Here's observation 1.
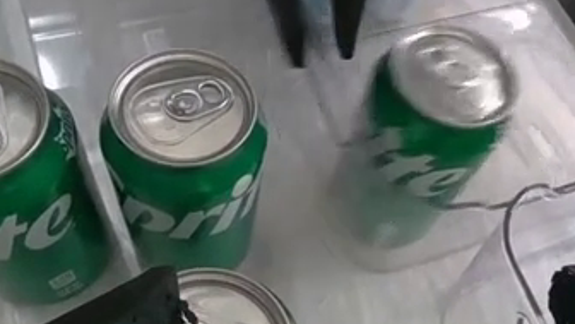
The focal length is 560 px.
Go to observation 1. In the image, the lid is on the left.
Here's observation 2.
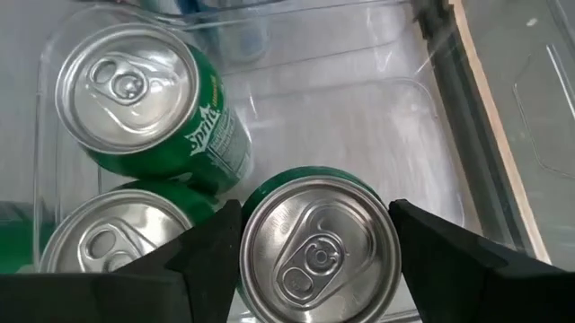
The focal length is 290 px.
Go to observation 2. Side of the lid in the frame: left.
